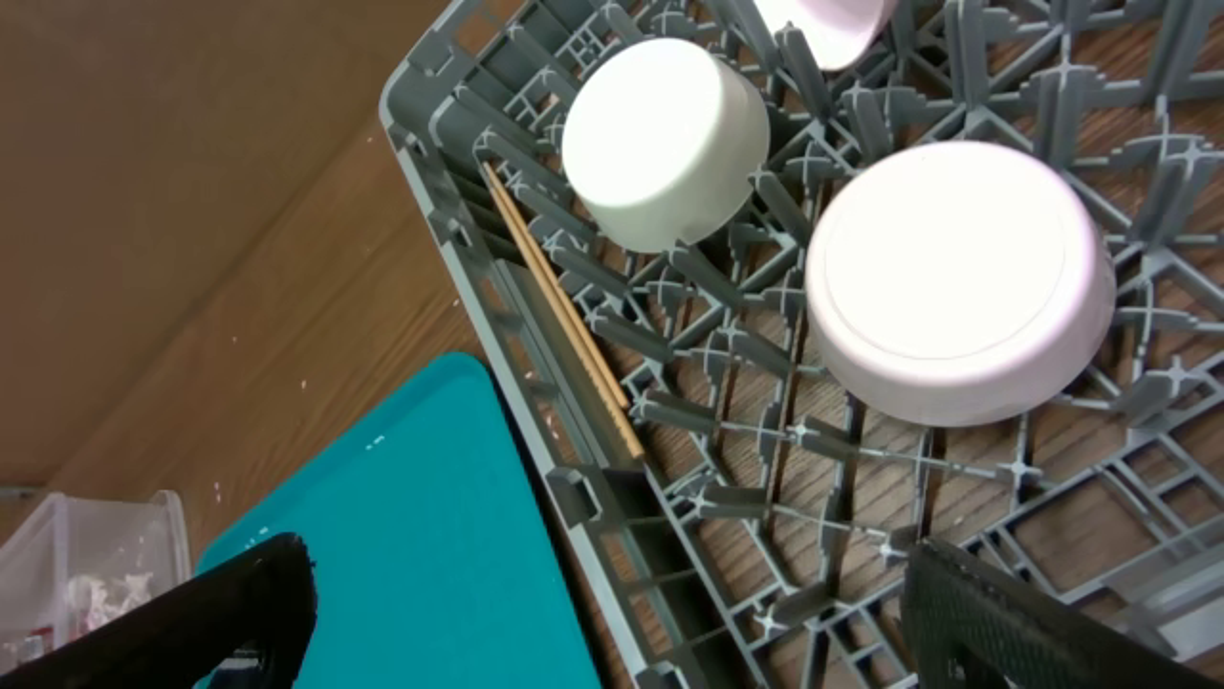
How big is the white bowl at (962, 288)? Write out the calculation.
Actual size ≈ 10.8 cm
Edge pixels: (930, 146), (990, 419)
Size in pixels = √((990 − 930)² + (419 − 146)²) = 280 px
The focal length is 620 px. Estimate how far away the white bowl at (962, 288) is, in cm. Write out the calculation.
Depth = focal length × actual size / size in pixels = 620 × 10.8 / 280 = 23.9 cm
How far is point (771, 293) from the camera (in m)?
0.34
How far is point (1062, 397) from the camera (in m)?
0.27
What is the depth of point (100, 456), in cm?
80.8
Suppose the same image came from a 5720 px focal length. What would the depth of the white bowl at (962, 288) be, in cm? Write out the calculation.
Depth = focal length × actual size / size in pixels = 5720 × 10.8 / 280 = 220.6 cm
